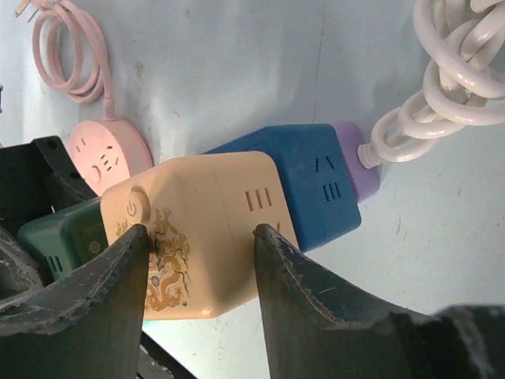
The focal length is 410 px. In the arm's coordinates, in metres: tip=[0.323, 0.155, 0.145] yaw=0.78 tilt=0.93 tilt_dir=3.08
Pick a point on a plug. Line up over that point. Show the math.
Plug: pixel (301, 145)
Where the gripper would land: (201, 232)
Error right in the image ≈ 0.001 m
Error up in the image ≈ 0.023 m
Image right, in the arm's axes = (cos(yaw), sin(yaw)) = (cos(0.78), sin(0.78)) = (0.711, 0.703)
Image up, in the arm's axes = (-sin(yaw), cos(yaw)) = (-0.703, 0.711)
Move = error right × image right + error up × image up = 0.001 × (0.711, 0.703) + 0.023 × (-0.703, 0.711) = (-0.015, 0.017) m
New position = tip + move = (0.323, 0.155) + (-0.015, 0.017) = (0.308, 0.172) m
Length of the move = √((-0.015)² + 0.017²) = 0.023 m
Lined up already (within 0.02 m)? 0.023 ≥ 0.02, so no
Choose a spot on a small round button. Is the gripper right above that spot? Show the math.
Small round button: pixel (136, 207)
Where the gripper would land: (201, 232)
Error right in the image ≈ -0.019 m
Error up in the image ≈ 0.009 m
Image right, in the arm's axes = (cos(yaw), sin(yaw)) = (cos(0.78), sin(0.78)) = (0.711, 0.703)
Image up, in the arm's axes = (-sin(yaw), cos(yaw)) = (-0.703, 0.711)
Move = error right × image right + error up × image up = -0.019 × (0.711, 0.703) + 0.009 × (-0.703, 0.711) = (-0.020, -0.007) m
New position = tip + move = (0.323, 0.155) + (-0.020, -0.007) = (0.303, 0.148) m
Length of the move = √((-0.020)² + (-0.007)²) = 0.021 m
Lined up (within 0.02 m)? 0.021 ≥ 0.02, so no
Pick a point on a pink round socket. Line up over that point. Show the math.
Pink round socket: pixel (106, 147)
Where the gripper would land: (201, 232)
Error right in the image ≈ -0.210 m
Error up in the image ≈ -0.002 m
Image right, in the arm's axes = (cos(yaw), sin(yaw)) = (cos(0.78), sin(0.78)) = (0.711, 0.703)
Image up, in the arm's axes = (-sin(yaw), cos(yaw)) = (-0.703, 0.711)
Move = error right × image right + error up × image up = -0.210 × (0.711, 0.703) + (-0.002) × (-0.703, 0.711) = (-0.148, -0.149) m
New position = tip + move = (0.323, 0.155) + (-0.148, -0.149) = (0.175, 0.006) m
Length of the move = √((-0.148)² + (-0.149)²) = 0.210 m
Lined up already (within 0.02 m)? 0.210 ≥ 0.02, so no
